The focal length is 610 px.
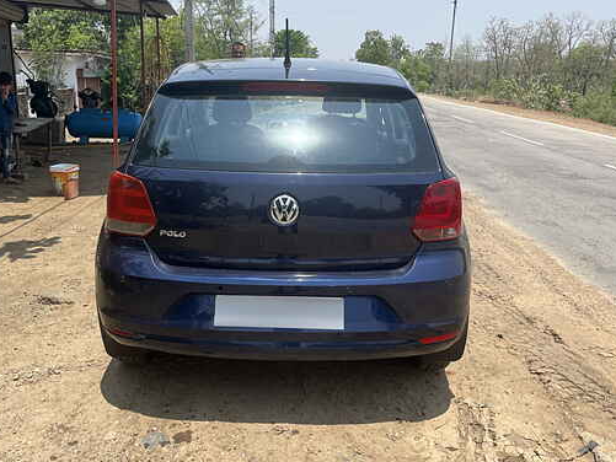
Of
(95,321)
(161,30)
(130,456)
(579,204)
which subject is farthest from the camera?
(161,30)

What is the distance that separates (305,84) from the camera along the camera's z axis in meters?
3.08

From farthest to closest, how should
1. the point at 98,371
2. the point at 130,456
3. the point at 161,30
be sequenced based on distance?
the point at 161,30, the point at 98,371, the point at 130,456

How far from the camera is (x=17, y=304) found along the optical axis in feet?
14.7

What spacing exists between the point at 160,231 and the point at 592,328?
311 cm

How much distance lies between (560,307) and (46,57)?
25563 mm

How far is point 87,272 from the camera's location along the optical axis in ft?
17.2

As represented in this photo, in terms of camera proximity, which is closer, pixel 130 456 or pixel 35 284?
pixel 130 456

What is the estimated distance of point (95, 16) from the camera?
148ft

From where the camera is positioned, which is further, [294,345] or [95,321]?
[95,321]

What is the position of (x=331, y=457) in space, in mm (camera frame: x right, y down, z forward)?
(105, 1022, 2746)

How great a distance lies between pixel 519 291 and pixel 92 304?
3.35 m

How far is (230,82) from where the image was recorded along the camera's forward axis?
10.1 feet

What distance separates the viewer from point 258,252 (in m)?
2.83

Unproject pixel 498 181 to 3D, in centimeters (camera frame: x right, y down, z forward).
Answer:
(313, -82, 1029)

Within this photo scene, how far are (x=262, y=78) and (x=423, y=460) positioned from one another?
1.98 meters

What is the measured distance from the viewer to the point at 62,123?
14.8 meters

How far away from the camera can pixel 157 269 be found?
2.86m

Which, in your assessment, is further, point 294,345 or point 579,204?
point 579,204

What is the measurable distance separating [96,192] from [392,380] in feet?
21.9

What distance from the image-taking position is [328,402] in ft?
10.5

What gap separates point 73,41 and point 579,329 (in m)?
39.2

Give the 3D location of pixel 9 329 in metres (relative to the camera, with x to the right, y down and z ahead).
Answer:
(-2.01, 0.67, 4.02)
